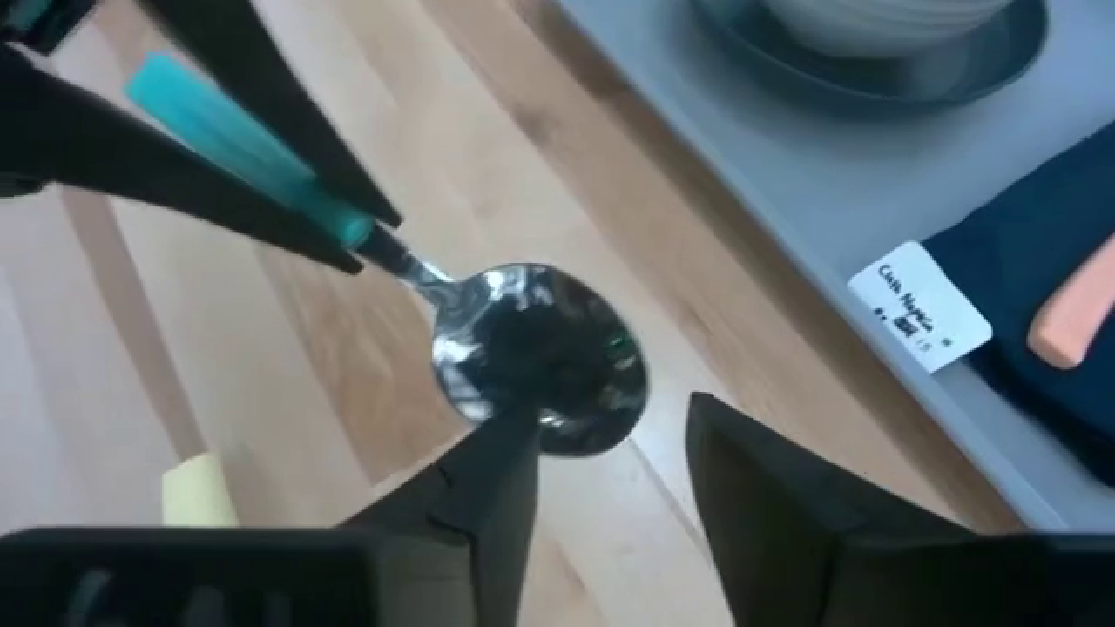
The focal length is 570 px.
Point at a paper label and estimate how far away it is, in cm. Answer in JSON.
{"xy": [934, 321], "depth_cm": 23.0}
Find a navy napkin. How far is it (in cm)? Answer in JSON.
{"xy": [1020, 244], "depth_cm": 25.0}
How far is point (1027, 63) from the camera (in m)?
0.273
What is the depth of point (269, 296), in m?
0.231
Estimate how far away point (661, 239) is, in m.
0.257
